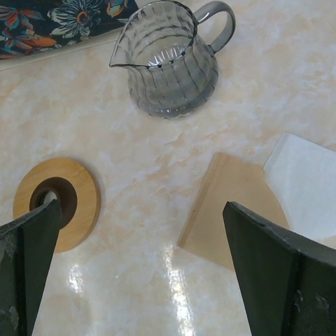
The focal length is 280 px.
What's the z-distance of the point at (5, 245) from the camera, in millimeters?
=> 87 millimeters
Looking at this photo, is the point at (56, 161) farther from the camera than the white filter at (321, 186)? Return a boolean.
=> True
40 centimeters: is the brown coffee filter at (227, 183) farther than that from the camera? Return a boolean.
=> False
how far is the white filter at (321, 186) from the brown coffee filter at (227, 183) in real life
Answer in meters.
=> 0.090 meters
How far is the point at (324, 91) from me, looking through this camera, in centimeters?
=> 31.3 centimeters
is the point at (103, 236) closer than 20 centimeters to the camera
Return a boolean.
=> False
